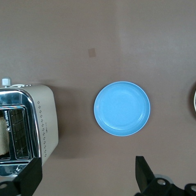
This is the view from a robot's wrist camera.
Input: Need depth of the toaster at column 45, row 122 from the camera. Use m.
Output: 0.474
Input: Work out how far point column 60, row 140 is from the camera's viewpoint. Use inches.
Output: 24.1
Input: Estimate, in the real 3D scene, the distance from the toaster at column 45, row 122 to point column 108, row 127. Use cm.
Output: 22.7
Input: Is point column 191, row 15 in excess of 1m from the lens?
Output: no
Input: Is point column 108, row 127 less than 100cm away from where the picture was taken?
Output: yes
